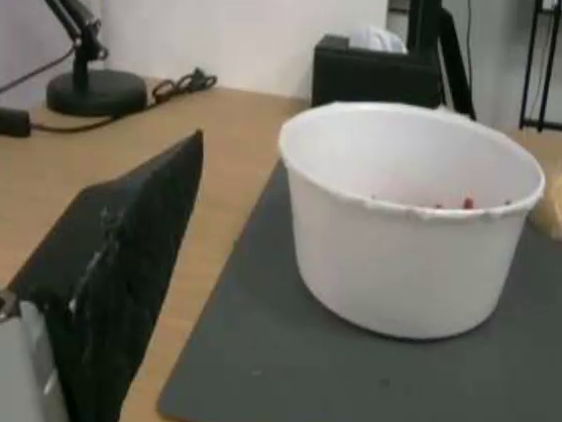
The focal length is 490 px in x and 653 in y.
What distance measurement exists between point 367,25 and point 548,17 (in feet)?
8.120

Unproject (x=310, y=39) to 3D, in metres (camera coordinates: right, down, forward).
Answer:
(0.055, -0.234, 0.876)

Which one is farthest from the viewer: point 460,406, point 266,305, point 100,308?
point 266,305

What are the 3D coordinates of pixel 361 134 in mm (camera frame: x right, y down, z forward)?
(87, -61, 512)

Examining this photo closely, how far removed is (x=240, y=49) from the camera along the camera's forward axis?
911 mm

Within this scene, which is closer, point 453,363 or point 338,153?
point 453,363

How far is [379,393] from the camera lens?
0.332m

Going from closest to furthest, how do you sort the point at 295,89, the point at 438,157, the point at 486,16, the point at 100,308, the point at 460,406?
the point at 100,308
the point at 460,406
the point at 438,157
the point at 295,89
the point at 486,16

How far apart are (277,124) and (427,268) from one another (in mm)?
480

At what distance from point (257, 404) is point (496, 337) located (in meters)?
0.191

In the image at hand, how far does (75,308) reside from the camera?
0.261ft

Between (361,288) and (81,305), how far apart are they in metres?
0.296

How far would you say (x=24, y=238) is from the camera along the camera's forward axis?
1.608 feet

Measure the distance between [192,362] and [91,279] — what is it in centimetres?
28.6

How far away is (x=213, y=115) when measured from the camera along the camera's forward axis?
2.606 feet

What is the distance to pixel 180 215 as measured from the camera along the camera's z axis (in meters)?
0.118

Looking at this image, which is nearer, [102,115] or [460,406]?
[460,406]

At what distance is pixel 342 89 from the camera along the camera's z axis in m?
0.764

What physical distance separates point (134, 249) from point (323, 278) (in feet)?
0.969

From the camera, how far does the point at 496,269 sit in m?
0.356

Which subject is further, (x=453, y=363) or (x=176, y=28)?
(x=176, y=28)

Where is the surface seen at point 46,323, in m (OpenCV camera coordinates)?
(-0.034, 0.012, 0.078)

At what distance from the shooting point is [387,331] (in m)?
0.368
